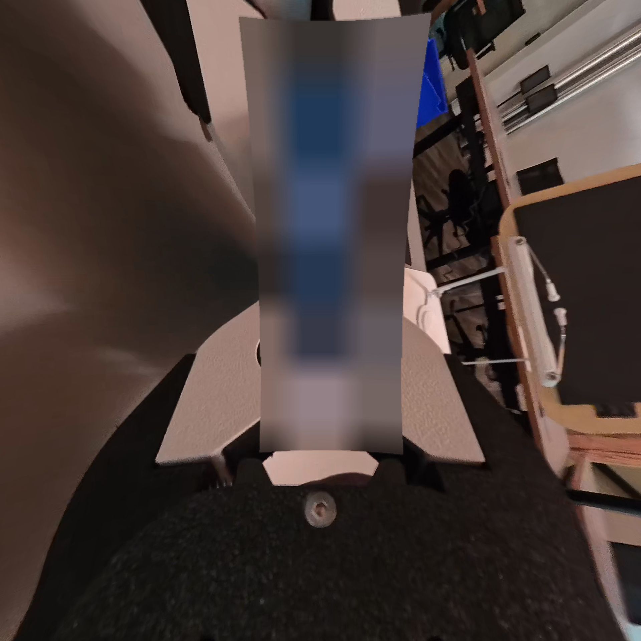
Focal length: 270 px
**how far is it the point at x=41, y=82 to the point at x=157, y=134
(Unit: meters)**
Roughly 0.068 m.

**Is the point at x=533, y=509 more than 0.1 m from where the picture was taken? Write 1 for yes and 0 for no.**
0

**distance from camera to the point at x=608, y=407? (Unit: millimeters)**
Roughly 343 mm.

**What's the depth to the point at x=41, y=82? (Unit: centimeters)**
Roughly 17.8 cm.

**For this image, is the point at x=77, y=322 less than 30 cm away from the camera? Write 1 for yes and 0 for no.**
1

